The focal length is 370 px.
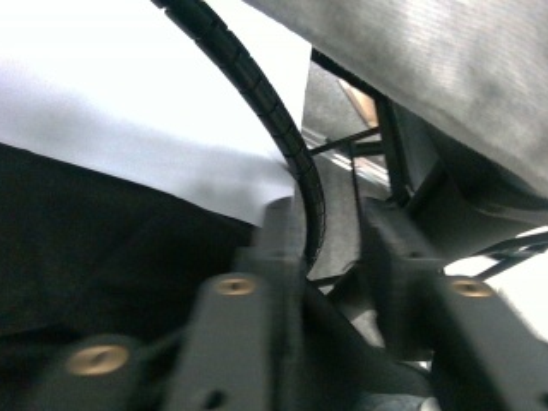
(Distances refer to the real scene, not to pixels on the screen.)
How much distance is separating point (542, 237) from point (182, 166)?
2.601 feet

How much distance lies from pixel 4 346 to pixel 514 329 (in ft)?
0.320

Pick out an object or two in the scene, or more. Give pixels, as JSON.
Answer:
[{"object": "black ribbed cable", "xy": [276, 120]}]

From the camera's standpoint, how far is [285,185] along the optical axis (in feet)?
0.532

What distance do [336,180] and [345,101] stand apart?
1.552 ft

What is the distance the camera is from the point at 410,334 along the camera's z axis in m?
0.077

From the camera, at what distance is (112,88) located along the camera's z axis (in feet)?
0.457

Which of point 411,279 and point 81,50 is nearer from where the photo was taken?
point 411,279

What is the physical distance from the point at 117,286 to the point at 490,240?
258 millimetres

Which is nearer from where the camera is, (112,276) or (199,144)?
(112,276)

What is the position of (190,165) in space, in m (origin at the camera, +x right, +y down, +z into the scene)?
(-0.031, -0.015, 0.141)

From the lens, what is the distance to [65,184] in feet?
0.371

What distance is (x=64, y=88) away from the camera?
129mm

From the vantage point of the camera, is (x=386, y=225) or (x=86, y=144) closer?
(x=386, y=225)

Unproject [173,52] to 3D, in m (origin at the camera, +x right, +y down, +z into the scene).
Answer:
(-0.043, -0.067, 0.164)

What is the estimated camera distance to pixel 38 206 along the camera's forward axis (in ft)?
0.349

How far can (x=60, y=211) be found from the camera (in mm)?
109

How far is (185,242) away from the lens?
0.105 metres
